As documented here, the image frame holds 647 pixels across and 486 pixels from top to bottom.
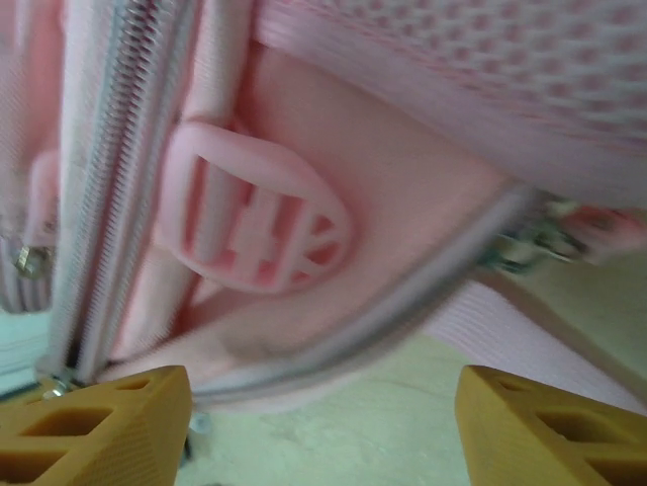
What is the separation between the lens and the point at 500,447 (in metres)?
0.074

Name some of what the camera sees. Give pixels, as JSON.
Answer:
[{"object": "pink plastic buckle", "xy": [258, 223]}]

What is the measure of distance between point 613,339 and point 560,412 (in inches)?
1.38

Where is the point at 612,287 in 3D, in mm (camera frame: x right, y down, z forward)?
(68, 11, 92)

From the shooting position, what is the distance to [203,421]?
358mm

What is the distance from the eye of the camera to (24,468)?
2.39 inches

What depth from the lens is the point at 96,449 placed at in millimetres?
59

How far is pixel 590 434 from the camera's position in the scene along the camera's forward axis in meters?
0.070

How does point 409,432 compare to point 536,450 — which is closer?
point 536,450

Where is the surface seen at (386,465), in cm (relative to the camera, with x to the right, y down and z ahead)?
(2.6, 9.5, 16.7)

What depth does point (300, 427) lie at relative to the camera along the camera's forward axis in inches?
8.69

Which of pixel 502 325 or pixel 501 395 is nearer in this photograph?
pixel 501 395

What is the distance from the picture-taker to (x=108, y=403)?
2.87 inches

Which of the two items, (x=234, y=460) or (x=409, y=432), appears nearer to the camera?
(x=409, y=432)

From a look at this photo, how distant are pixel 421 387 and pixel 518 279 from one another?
5.9 cm

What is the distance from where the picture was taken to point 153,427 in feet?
0.251

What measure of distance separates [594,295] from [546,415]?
0.040 metres

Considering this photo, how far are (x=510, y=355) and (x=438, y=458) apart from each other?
0.057m
